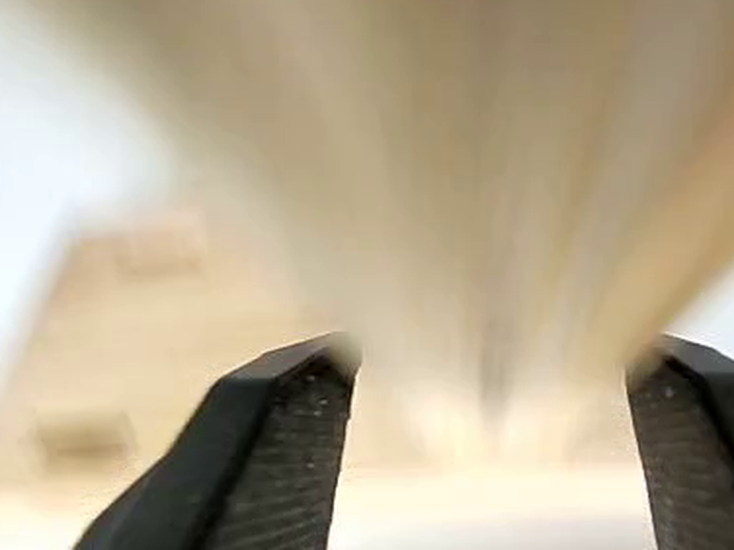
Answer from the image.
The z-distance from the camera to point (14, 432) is 23.1 centimeters.
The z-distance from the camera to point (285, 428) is 7.3 centimeters.
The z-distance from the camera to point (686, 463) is 6.6 centimeters.
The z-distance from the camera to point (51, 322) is 25.0 centimeters.
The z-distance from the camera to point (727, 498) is 5.6 centimeters.
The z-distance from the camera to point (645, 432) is 8.2 centimeters.
